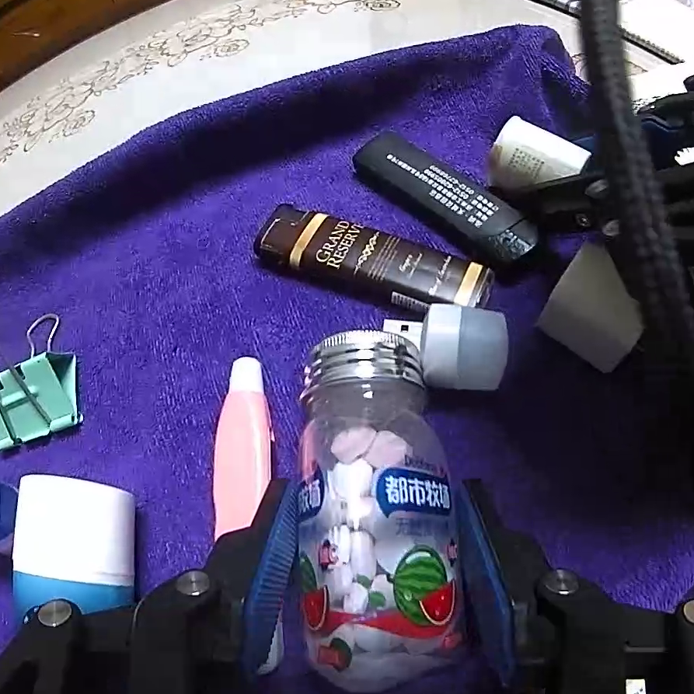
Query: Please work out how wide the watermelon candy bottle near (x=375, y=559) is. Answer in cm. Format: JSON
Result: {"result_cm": 3.4}
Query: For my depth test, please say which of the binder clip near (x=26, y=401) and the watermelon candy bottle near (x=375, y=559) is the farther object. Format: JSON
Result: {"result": "binder clip"}
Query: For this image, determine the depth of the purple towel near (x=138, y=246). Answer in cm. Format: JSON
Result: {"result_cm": 17.2}
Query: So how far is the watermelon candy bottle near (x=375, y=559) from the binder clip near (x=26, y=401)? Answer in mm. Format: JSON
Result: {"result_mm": 130}
